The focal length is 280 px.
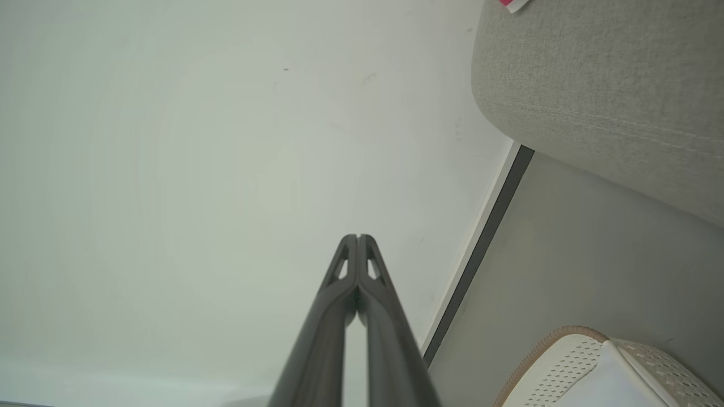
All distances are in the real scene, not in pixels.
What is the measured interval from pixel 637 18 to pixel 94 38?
0.77 metres

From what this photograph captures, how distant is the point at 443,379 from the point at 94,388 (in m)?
1.22

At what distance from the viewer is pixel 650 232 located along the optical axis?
40.4cm

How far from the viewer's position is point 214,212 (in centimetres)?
66.2

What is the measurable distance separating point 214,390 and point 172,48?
1.05 metres

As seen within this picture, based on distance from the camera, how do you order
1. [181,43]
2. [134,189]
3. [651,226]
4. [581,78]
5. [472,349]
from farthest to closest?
[472,349], [134,189], [181,43], [651,226], [581,78]

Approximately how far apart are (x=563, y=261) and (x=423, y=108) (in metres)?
0.43

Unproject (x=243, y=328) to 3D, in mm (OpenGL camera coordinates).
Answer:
(-364, -317, -844)

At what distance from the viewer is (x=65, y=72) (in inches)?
19.50

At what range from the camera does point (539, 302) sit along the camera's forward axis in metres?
0.59

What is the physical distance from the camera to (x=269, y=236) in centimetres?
70.5

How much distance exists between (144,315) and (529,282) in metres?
1.04

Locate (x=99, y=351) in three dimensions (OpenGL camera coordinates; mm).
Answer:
(-833, -403, -834)

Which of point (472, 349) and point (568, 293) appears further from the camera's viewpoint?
point (472, 349)

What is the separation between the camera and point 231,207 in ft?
2.16

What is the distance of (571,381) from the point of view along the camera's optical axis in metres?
0.44

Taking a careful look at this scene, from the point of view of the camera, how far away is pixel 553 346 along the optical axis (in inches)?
15.80

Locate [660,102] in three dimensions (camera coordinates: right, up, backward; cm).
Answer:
(16.6, 6.8, -14.2)

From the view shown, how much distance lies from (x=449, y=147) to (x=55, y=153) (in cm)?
86.6

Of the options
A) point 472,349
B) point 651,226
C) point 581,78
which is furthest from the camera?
point 472,349

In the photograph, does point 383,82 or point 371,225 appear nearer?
point 383,82

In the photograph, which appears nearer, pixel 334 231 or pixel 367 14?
pixel 367 14

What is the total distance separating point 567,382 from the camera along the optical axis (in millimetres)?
445
